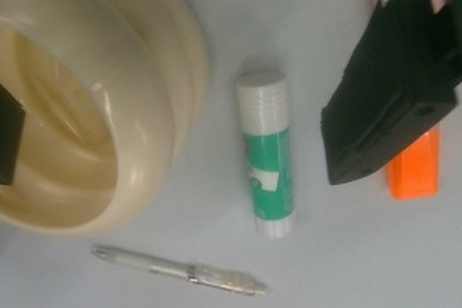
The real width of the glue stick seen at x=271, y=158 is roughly 2.3 centimeters.
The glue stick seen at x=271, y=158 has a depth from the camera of 18.6 centimeters.
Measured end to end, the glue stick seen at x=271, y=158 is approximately 9.8 centimeters.
